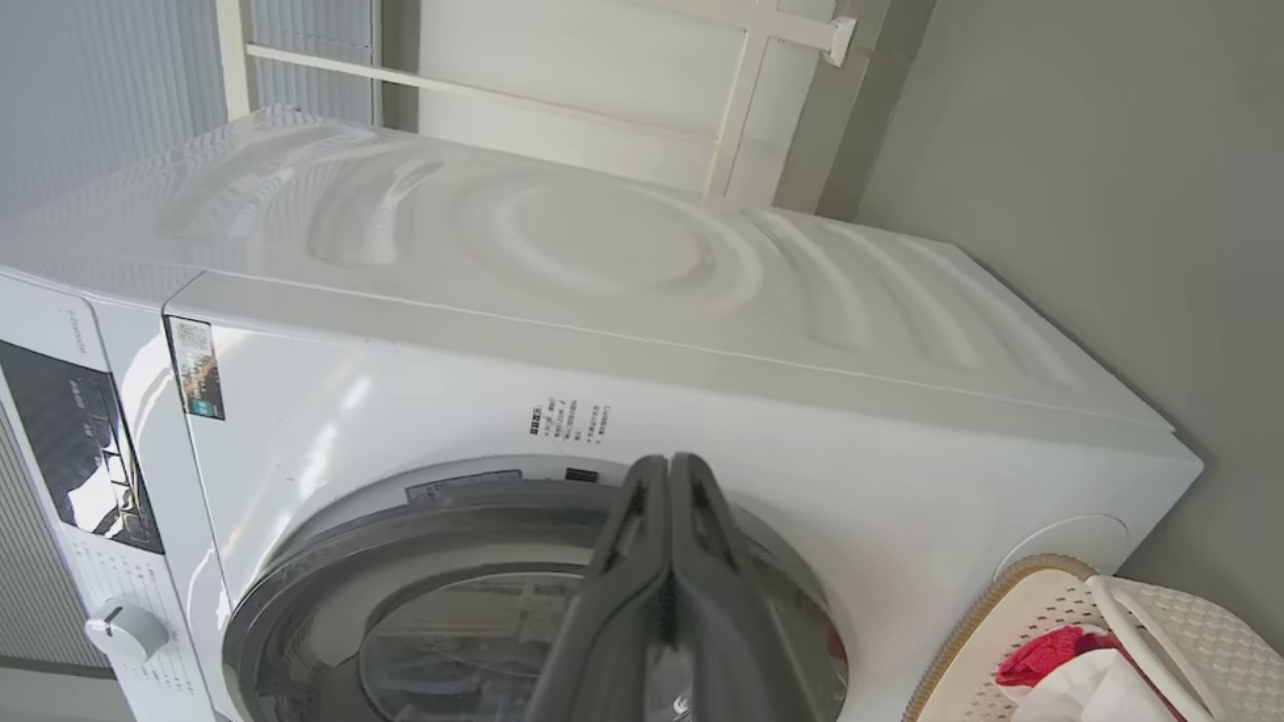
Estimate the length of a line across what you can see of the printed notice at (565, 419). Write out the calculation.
Real span ≈ 5.1 cm
Opposite edges: (530, 414), (608, 425)
Span in pixels = √((608 - 530)² + (425 - 414)²) = 79 px
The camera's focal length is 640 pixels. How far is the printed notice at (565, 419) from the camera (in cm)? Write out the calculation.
Depth = focal length · real span / span in pixels = 640 · 5.1 / 79 = 41.3 cm
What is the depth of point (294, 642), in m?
0.479
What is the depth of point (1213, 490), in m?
0.482
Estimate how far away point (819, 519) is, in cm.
47.0
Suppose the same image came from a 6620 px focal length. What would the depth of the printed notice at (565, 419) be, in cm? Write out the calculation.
Depth = focal length · real span / span in pixels = 6620 · 5.1 / 79 = 427.4 cm
